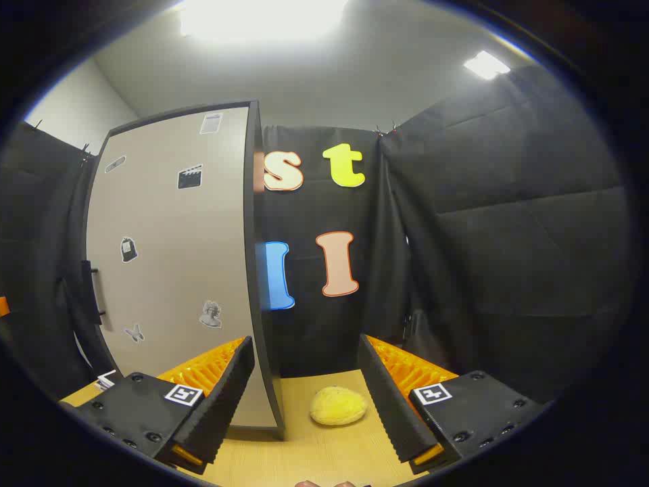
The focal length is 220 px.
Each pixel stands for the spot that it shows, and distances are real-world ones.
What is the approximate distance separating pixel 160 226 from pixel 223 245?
0.427ft

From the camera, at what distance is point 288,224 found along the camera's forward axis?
0.89 metres

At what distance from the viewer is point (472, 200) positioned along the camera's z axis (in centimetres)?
51.4

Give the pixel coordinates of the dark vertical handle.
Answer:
[90, 292]

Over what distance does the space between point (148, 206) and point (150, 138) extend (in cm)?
18.0

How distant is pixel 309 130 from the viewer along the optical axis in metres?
0.94

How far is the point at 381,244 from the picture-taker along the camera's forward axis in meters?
0.88

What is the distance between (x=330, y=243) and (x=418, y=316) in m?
0.49

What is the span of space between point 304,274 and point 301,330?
275 mm

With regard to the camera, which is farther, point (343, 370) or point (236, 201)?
point (343, 370)

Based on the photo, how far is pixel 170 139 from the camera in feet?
0.99

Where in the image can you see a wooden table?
(305,453)

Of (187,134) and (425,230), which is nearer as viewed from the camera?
(187,134)

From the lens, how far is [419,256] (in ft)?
2.33

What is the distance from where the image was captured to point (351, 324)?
35.49 inches

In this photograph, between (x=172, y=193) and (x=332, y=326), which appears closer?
(x=172, y=193)

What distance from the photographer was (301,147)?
0.92 meters

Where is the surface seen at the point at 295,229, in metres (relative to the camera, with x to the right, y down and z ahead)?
(-0.119, -0.066, 0.892)

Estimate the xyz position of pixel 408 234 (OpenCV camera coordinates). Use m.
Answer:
(0.316, -0.040, 0.764)
